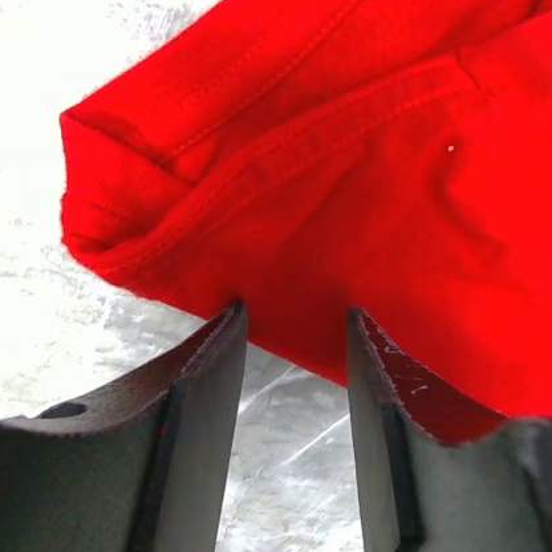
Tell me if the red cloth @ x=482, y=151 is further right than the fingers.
yep

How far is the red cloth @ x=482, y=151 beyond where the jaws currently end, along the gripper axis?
1.2 inches

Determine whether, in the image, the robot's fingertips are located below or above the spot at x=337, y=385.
above

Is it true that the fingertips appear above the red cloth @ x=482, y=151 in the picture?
nope

